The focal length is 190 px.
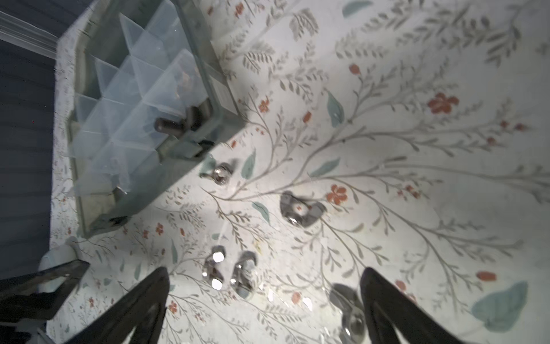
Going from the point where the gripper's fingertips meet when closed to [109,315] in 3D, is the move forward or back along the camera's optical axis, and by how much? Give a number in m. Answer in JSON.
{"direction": "back", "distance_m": 0.029}

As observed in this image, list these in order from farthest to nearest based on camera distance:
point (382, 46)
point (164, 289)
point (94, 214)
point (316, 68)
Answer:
point (94, 214), point (316, 68), point (382, 46), point (164, 289)

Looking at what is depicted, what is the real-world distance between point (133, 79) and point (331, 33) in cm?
22.3

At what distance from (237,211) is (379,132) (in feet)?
0.488

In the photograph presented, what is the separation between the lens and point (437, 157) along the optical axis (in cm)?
12.9

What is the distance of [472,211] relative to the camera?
4.72 inches

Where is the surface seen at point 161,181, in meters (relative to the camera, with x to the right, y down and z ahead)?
(-0.123, 0.014, 0.227)

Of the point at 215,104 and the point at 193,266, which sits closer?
the point at 215,104

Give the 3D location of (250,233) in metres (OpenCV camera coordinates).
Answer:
(-0.016, 0.062, 0.199)

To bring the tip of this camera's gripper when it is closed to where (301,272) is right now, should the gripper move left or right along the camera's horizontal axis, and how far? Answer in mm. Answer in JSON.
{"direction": "right", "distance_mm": 31}

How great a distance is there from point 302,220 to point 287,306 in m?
0.076

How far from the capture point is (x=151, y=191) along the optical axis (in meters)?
0.241

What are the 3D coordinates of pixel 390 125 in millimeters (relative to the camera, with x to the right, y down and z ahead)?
(93, -30, 143)

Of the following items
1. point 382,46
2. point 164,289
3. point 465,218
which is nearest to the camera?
point 164,289

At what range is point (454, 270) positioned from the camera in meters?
0.123

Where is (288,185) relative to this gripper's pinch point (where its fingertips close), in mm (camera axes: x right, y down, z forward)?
(20, -36, 85)

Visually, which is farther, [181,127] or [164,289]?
[181,127]

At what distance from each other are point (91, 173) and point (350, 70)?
1.103 ft

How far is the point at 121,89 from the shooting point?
233 millimetres

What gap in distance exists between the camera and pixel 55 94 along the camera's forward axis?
1.871ft

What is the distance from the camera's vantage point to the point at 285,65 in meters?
0.187

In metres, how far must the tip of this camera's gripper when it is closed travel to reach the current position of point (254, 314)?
0.130

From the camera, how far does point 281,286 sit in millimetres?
180

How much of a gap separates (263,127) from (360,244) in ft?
0.427

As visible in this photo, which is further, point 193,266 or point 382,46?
point 193,266

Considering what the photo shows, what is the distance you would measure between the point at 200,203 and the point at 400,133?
0.211 metres

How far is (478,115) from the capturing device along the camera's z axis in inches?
4.74
